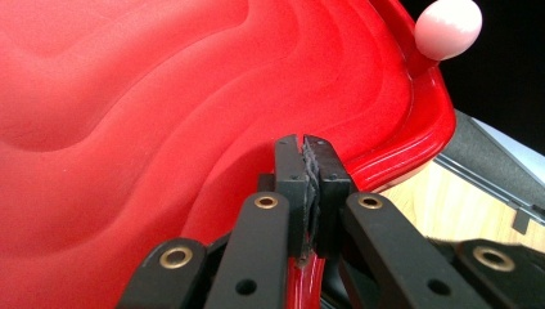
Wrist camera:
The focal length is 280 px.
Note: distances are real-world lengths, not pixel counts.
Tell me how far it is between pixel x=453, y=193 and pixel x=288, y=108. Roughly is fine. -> approx. 486 mm
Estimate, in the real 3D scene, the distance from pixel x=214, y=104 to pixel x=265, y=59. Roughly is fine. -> approx. 38 mm
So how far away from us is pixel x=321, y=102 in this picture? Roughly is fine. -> approx. 147 mm
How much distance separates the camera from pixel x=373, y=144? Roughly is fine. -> approx. 145 mm
